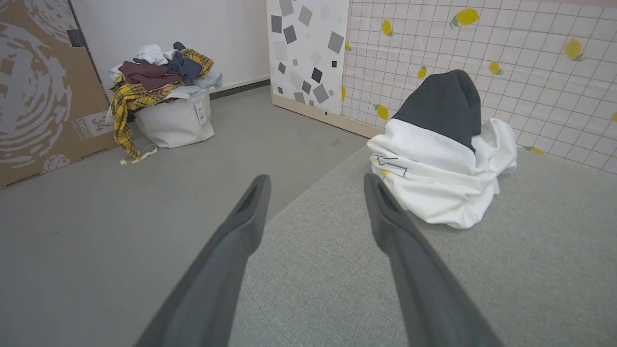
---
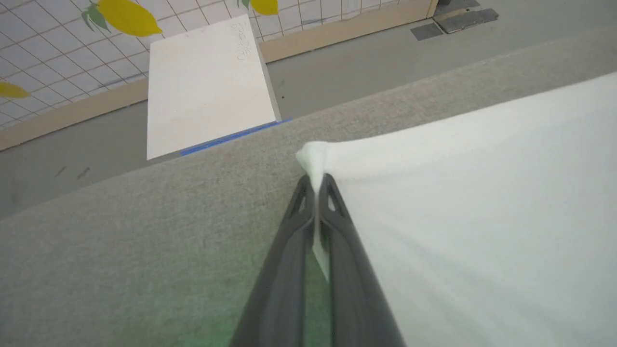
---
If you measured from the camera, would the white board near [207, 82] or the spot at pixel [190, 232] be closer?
spot at pixel [190, 232]

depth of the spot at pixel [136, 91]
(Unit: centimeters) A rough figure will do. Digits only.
60

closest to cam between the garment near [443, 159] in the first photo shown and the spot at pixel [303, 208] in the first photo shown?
garment near [443, 159] in the first photo shown

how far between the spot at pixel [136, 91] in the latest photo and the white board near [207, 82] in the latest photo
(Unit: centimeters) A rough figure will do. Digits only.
30

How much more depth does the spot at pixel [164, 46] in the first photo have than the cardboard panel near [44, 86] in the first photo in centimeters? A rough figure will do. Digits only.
44

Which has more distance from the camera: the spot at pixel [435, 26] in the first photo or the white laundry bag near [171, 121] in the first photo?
white laundry bag near [171, 121] in the first photo

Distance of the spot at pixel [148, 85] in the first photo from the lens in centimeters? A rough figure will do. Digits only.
101

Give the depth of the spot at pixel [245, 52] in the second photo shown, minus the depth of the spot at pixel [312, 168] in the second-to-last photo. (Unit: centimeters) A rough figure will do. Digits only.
-61

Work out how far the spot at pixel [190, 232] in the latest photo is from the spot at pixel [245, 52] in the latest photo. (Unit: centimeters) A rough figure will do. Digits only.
43

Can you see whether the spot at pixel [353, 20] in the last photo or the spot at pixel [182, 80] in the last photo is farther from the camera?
spot at pixel [353, 20] in the last photo

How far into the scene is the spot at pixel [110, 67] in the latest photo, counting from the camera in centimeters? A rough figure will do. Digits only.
52

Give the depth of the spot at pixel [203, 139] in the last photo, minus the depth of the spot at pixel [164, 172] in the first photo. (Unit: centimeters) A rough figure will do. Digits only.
-69

